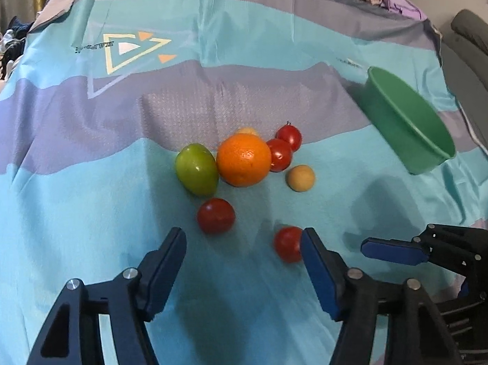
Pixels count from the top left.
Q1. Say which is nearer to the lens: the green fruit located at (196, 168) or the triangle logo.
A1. green fruit

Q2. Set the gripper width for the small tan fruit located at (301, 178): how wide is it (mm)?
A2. 28

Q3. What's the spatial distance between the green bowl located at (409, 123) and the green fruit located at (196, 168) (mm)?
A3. 248

